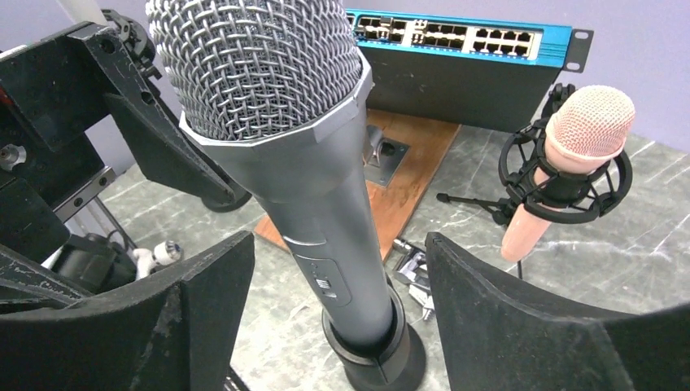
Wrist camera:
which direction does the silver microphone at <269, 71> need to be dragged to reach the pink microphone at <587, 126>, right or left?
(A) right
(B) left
A
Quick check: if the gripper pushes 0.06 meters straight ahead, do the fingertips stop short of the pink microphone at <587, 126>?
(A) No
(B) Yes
B
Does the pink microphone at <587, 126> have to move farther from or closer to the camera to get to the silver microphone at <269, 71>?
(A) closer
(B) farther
A
